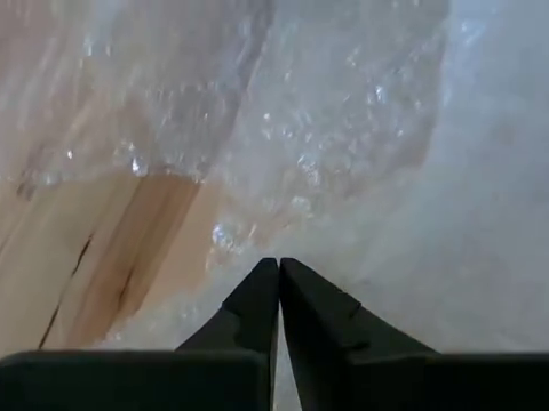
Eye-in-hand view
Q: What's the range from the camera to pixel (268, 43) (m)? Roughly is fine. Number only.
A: 0.16
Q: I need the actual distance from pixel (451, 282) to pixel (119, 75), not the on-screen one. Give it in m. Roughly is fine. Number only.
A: 0.15
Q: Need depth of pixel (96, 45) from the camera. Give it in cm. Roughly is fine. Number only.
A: 14
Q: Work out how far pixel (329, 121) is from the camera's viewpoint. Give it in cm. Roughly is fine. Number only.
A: 15
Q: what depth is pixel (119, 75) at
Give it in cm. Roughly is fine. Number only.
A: 14
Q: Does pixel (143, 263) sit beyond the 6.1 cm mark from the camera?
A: Yes
